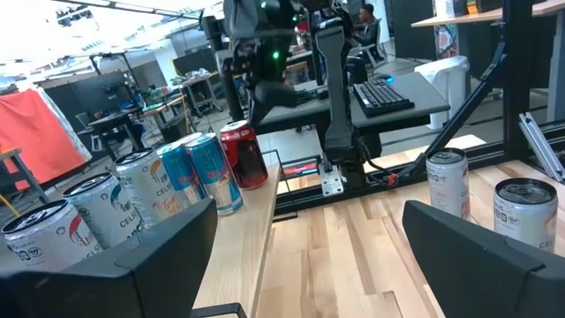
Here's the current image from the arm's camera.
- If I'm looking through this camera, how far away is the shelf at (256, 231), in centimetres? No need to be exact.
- ~42 cm
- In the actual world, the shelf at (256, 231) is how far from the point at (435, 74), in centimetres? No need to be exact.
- ~271 cm
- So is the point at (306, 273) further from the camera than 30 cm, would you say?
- Yes
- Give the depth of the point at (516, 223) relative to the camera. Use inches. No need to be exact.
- ~13 in
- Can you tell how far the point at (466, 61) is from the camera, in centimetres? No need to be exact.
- ~263 cm
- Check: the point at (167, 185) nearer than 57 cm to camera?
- Yes
